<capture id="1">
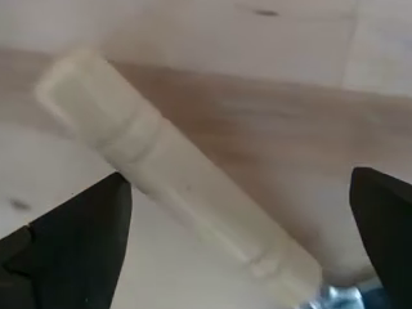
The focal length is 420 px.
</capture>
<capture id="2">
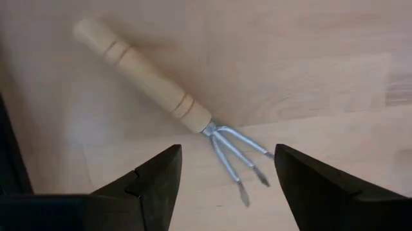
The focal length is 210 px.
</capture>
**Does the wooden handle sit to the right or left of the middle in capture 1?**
left

